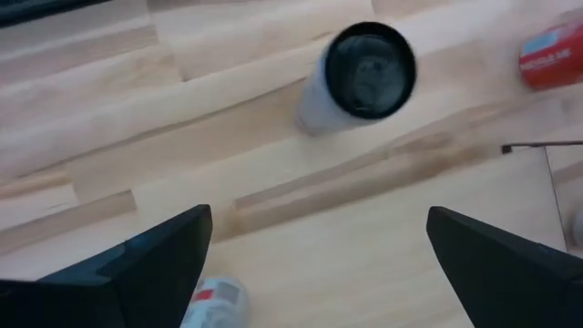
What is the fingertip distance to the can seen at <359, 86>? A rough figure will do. I estimate 4 inches.
